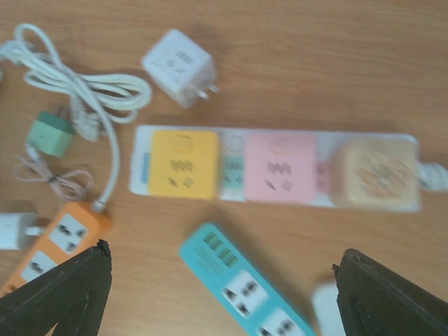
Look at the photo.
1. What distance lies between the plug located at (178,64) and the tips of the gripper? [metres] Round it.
approx. 0.24 meters
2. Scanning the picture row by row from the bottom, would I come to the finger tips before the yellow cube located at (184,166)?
yes
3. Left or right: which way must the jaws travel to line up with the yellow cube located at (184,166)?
left
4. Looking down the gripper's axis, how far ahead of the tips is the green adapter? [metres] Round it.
approx. 0.24 meters
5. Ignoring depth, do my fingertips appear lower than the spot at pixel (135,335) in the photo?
no
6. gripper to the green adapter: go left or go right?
left
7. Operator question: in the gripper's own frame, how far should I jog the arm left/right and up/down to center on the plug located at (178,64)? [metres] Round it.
0.05 meters to the left; 0.04 meters up
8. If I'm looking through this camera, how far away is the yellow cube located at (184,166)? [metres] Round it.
approx. 0.24 meters
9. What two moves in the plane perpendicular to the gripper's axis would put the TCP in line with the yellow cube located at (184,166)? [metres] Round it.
0.03 meters to the left; 0.03 meters down
